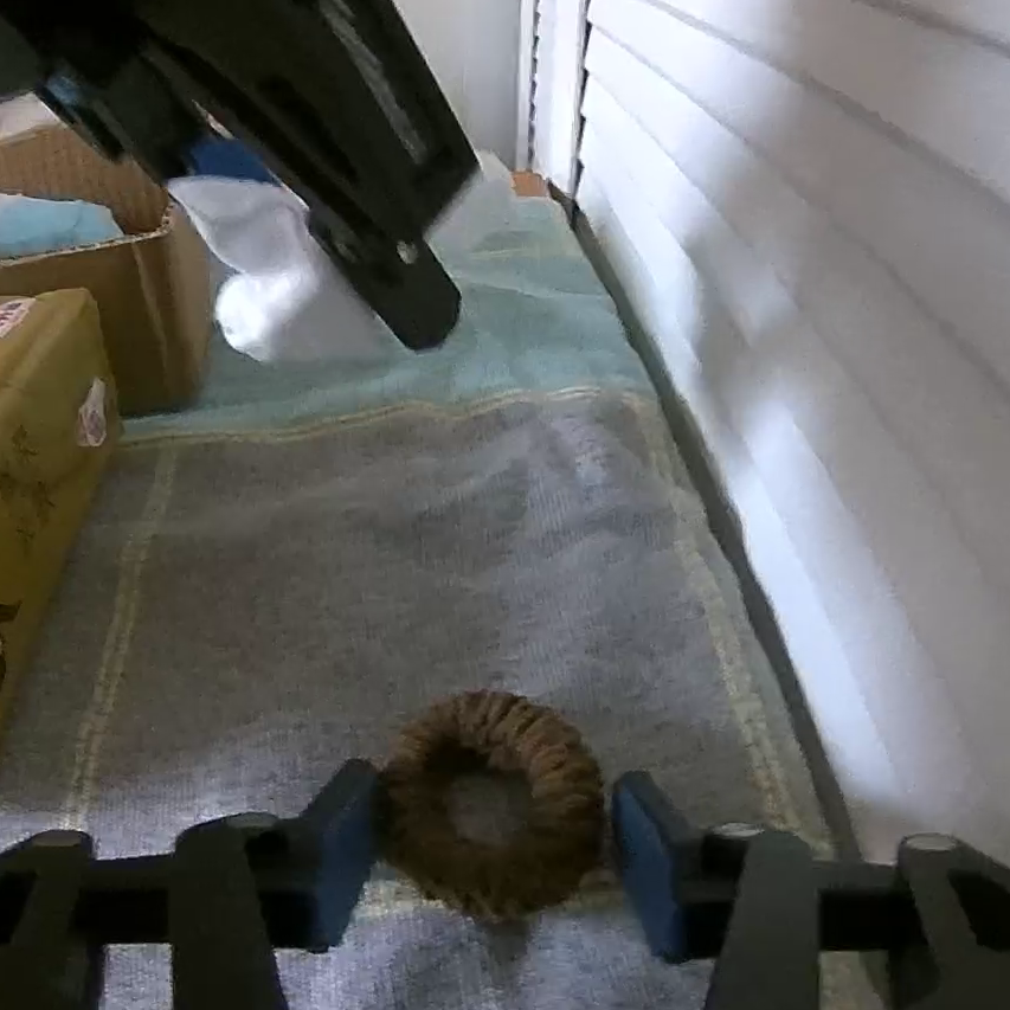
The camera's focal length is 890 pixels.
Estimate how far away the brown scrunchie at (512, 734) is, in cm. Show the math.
Actual span ~ 3.9 cm
Edges: (493, 692), (493, 919)
Apparent span = 919 - 692 = 227 px
Depth = focal length * actual span / apparent span = 890 * 3.9 / 227 = 15.3 cm
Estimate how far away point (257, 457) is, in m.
0.253
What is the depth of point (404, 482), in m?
0.236
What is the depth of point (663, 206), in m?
0.292
